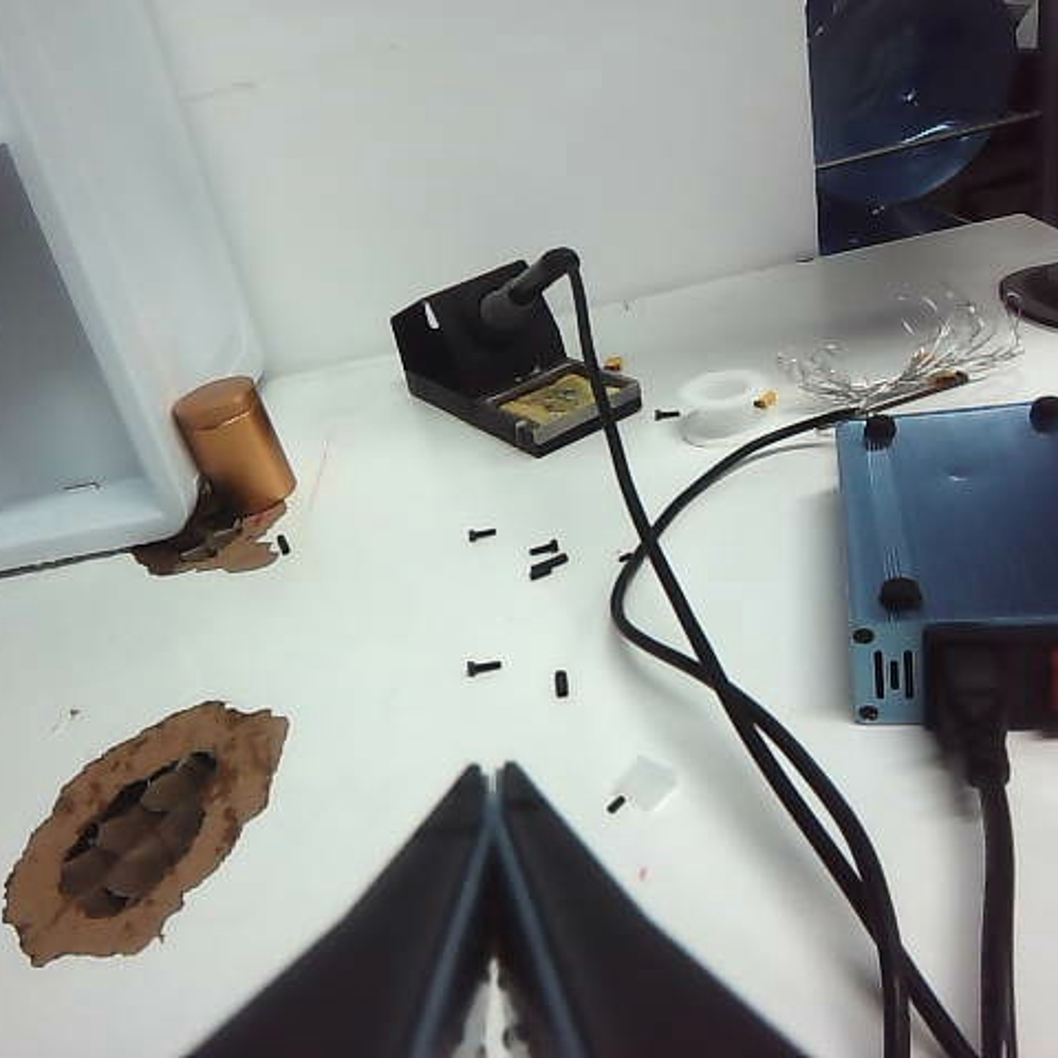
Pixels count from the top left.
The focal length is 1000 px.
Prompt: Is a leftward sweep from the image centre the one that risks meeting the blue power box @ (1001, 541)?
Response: no

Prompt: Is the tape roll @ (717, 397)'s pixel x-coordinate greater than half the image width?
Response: yes

